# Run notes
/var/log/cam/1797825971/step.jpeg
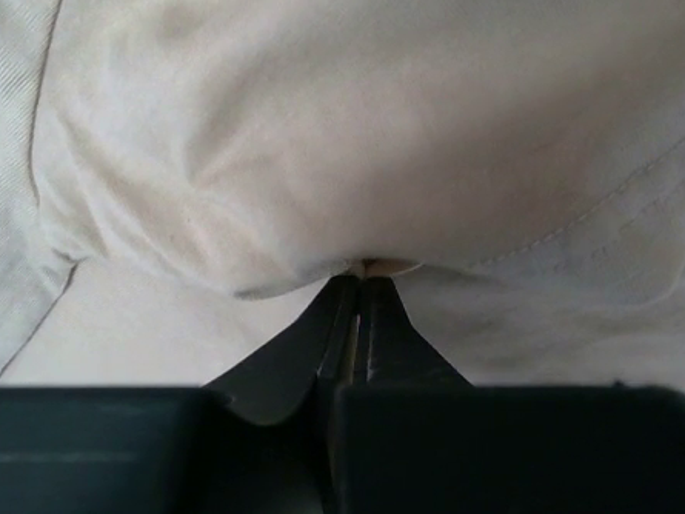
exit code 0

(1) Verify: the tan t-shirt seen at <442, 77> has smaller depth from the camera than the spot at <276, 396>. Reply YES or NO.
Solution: NO
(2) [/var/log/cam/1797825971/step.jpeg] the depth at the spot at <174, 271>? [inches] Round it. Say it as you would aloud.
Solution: six inches
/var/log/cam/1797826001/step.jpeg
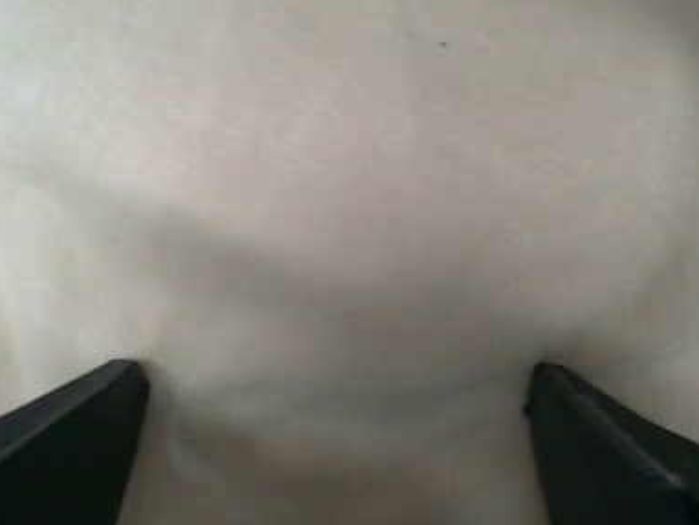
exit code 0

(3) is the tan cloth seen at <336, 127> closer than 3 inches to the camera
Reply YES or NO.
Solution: NO
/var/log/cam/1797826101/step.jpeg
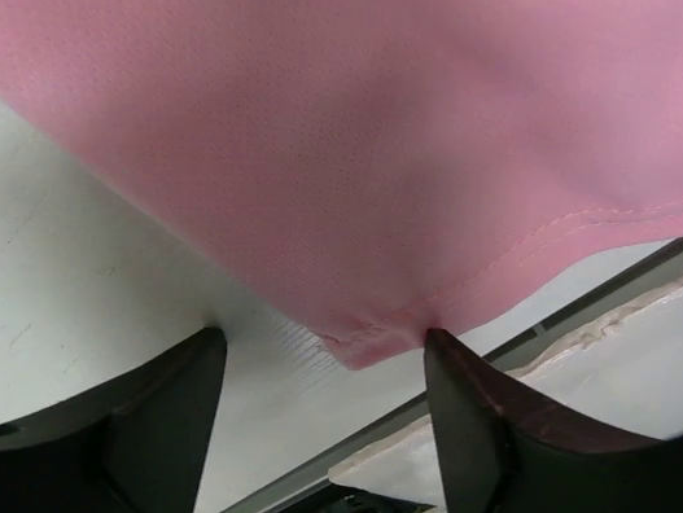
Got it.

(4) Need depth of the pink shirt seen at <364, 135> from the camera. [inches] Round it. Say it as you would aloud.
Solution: four inches
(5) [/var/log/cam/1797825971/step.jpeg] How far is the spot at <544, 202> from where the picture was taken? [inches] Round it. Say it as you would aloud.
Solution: five inches
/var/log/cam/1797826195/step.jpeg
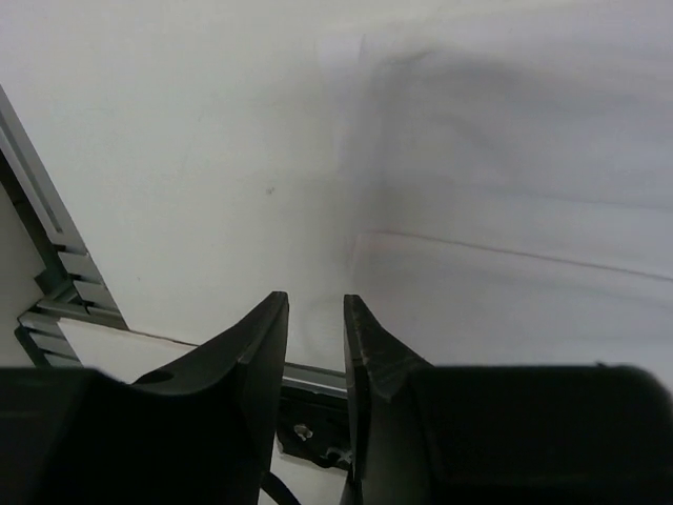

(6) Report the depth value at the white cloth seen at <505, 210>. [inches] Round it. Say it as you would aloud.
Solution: seven inches
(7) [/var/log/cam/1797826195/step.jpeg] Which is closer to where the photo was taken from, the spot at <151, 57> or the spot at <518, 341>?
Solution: the spot at <151, 57>
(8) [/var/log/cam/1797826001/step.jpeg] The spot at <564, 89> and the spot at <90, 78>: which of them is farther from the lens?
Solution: the spot at <90, 78>
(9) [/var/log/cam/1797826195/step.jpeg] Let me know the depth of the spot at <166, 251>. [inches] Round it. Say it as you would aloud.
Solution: ten inches
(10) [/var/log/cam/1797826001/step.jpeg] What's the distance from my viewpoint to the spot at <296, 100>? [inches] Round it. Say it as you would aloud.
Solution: six inches
